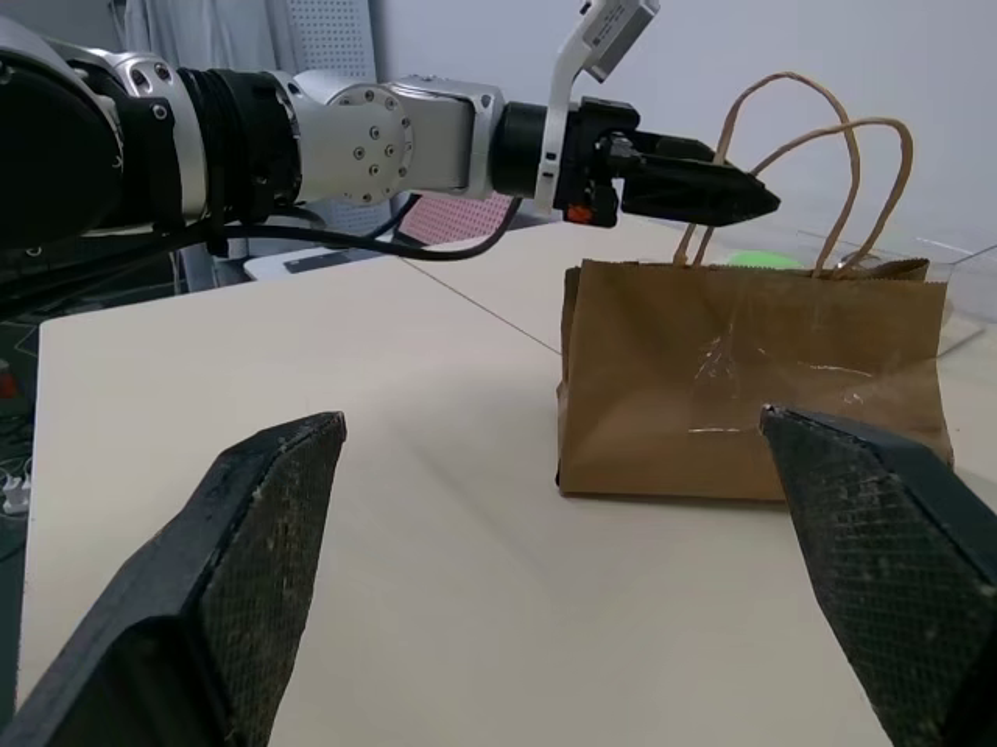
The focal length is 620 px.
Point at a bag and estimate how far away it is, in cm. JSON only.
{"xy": [750, 388], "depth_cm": 34.4}
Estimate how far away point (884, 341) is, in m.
0.339
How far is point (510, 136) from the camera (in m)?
0.324
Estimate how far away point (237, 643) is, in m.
0.064
